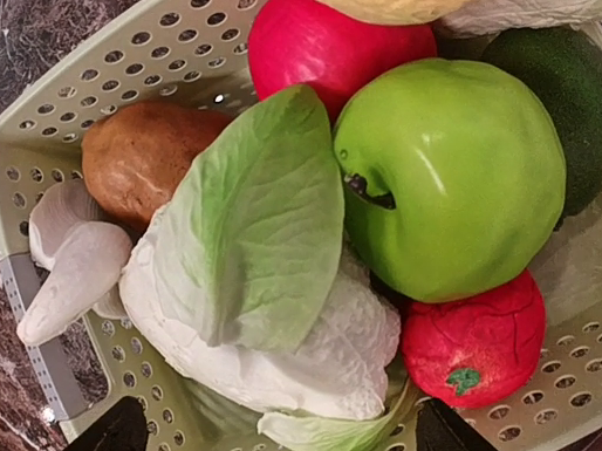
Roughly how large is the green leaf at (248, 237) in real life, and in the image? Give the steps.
True span ≈ 7.2 cm
Endpoints: (244, 346), (254, 106)
Span in pixels = √((254 − 244)² + (346 − 106)²) = 240 px
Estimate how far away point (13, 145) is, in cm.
17.1
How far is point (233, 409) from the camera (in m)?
0.210
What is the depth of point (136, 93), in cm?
18.6
